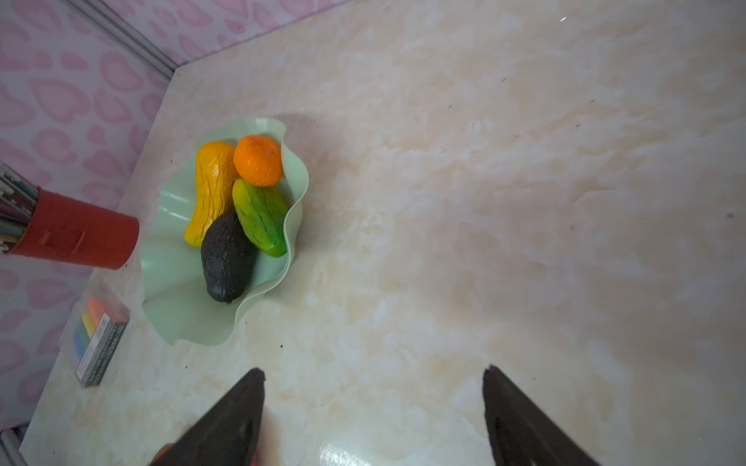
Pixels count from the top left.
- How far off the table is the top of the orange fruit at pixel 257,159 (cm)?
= 7.5
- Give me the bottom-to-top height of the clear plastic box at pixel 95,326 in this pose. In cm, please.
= 1.8
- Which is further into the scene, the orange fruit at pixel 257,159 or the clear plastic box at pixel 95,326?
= clear plastic box
